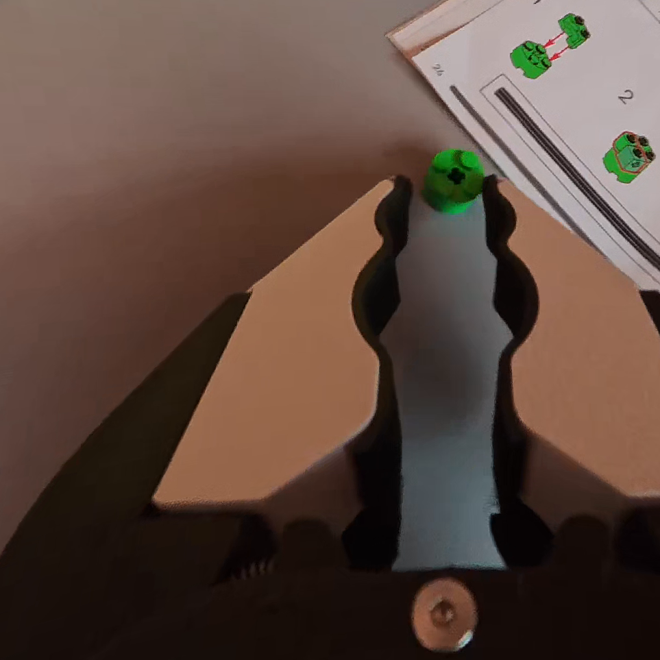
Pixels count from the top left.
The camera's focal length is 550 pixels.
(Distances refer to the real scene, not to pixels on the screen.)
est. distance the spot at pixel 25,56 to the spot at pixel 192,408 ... 12.4 cm
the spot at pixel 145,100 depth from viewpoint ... 15.3 cm
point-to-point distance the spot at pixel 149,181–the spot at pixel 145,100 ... 2.3 cm
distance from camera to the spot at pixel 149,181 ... 15.2 cm
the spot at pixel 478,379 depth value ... 14.6 cm
